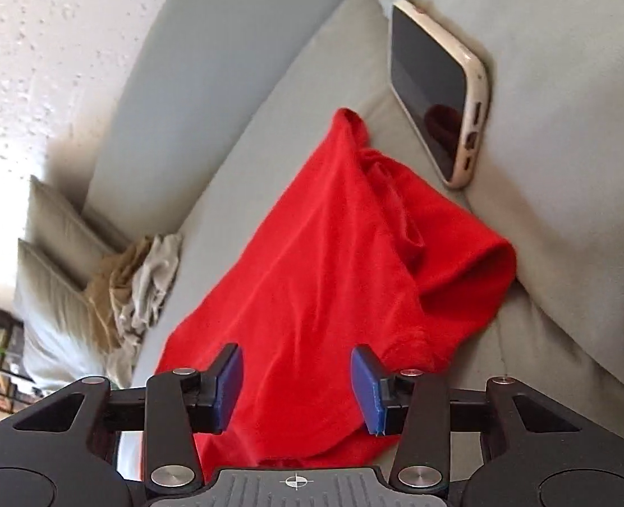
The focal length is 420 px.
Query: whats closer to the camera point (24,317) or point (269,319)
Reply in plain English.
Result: Of point (24,317) and point (269,319), the shallower in depth is point (269,319).
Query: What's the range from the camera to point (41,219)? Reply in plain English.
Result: Seen from the camera, point (41,219) lies at a depth of 97.1cm.
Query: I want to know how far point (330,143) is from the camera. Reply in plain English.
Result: Along the camera's viewing axis, point (330,143) is 33.1cm out.
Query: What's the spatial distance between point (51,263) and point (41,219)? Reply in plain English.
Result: From point (51,263) to point (41,219) it is 12.6cm.
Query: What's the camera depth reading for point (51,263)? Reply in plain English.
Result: Point (51,263) sits 99.8cm from the camera.
